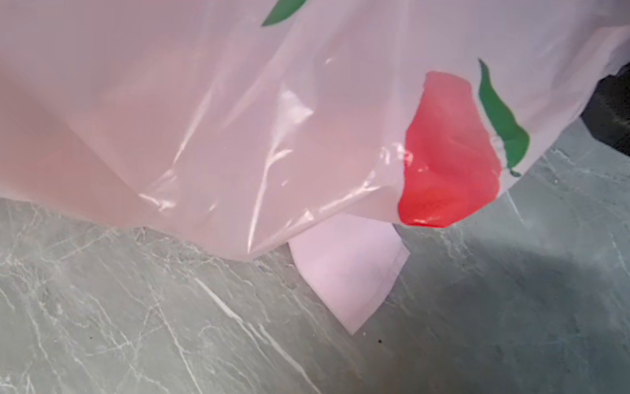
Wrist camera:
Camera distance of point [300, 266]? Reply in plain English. 29.8cm.
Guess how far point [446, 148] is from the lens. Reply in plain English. The camera is 21.9cm from point [446, 148].
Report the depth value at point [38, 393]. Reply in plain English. Point [38, 393] sits about 22.8cm away.
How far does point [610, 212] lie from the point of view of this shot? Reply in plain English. Roughly 39.9cm from the viewpoint.
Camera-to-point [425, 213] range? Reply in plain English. 23.1cm, roughly.
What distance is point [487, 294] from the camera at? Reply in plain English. Maybe 35.3cm.
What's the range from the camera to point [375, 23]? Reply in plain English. Its depth is about 19.1cm.
